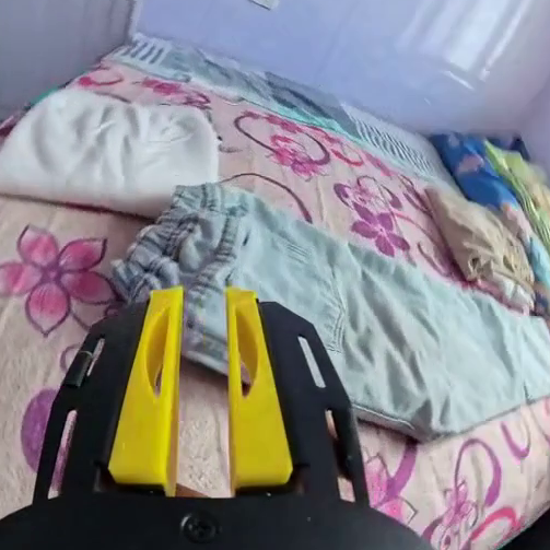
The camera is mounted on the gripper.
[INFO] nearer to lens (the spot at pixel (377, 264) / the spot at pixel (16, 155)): The spot at pixel (16, 155)
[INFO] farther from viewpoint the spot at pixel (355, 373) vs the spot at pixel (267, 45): The spot at pixel (267, 45)
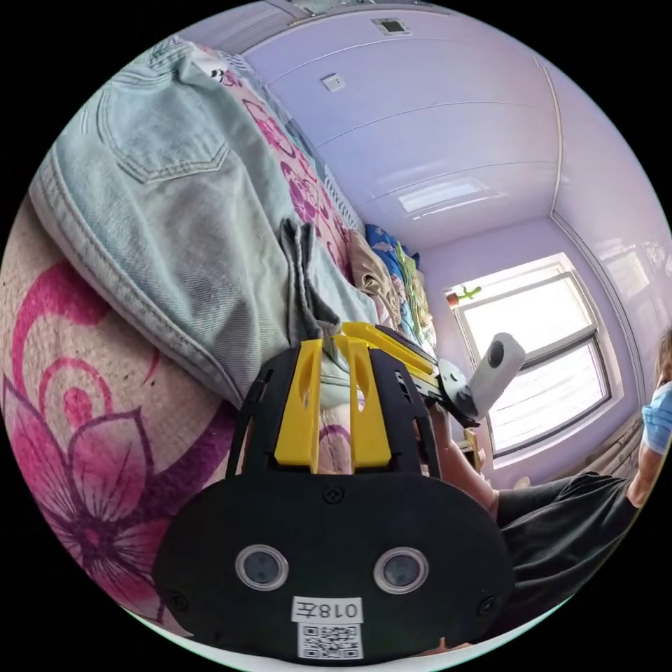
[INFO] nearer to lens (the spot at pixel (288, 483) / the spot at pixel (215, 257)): The spot at pixel (288, 483)
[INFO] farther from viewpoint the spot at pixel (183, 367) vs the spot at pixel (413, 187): The spot at pixel (413, 187)
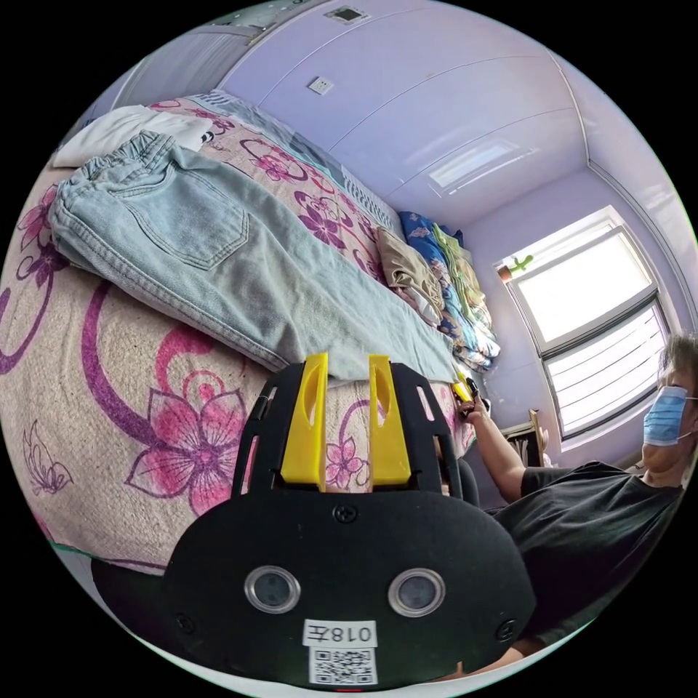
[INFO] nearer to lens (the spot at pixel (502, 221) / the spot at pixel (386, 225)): The spot at pixel (386, 225)
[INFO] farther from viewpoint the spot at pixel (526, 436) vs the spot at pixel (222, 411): The spot at pixel (526, 436)
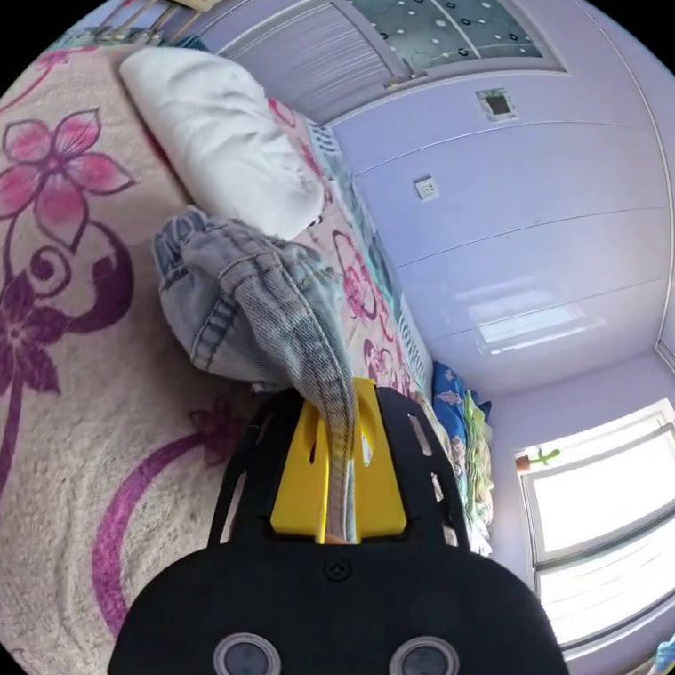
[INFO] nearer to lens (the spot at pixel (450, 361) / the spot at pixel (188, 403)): The spot at pixel (188, 403)
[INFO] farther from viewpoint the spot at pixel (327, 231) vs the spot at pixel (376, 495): The spot at pixel (327, 231)
